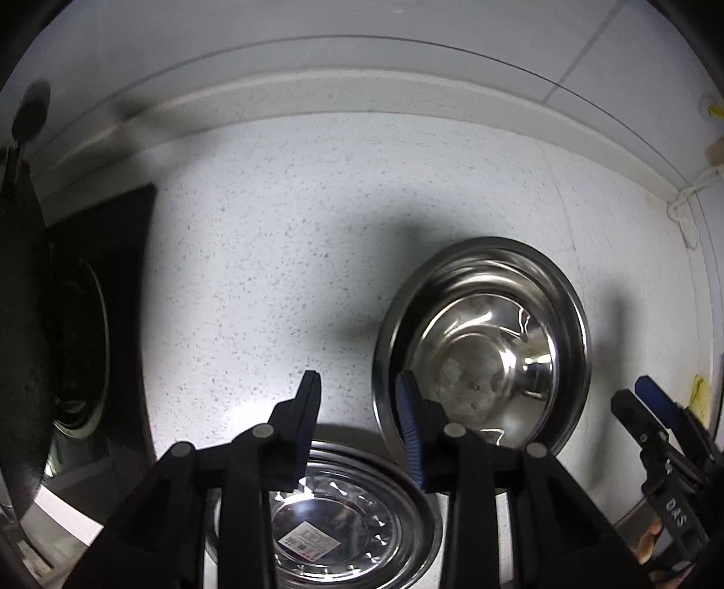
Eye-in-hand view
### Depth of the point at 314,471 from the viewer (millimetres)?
173

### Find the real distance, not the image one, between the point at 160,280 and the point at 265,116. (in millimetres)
181

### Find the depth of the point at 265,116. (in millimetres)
221

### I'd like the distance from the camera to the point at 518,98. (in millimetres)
198

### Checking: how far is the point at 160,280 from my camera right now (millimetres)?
188

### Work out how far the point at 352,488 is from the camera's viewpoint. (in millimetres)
174

